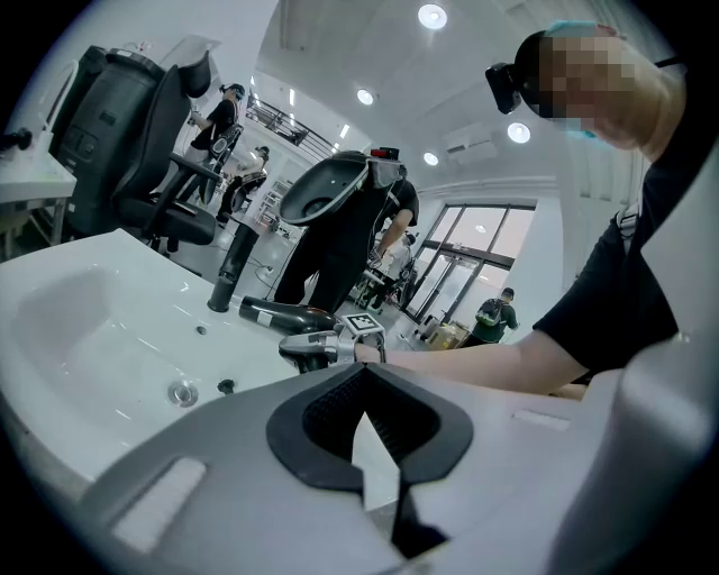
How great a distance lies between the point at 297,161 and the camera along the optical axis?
13.553ft

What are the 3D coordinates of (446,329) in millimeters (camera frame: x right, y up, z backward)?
(1569, -892, -2901)

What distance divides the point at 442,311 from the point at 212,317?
4.395 metres

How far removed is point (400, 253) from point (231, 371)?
265.0 centimetres

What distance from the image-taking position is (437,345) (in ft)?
9.466

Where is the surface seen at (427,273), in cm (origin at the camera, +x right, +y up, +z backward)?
(194.1, 24.5, -484.1)

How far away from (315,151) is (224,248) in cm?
452.2

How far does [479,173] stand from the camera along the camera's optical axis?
3.644 meters

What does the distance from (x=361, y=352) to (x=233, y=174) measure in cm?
342.2

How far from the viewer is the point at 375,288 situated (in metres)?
2.945

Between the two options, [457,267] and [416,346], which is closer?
[416,346]

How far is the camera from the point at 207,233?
608mm

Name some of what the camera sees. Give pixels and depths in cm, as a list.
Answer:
- hair dryer (281,318): 32.1 cm

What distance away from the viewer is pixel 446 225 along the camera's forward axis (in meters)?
5.063

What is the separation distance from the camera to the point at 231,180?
2.120m

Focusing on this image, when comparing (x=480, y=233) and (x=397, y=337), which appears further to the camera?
(x=480, y=233)

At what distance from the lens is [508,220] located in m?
3.412

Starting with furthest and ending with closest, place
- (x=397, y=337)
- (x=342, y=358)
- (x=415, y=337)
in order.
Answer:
(x=415, y=337), (x=397, y=337), (x=342, y=358)
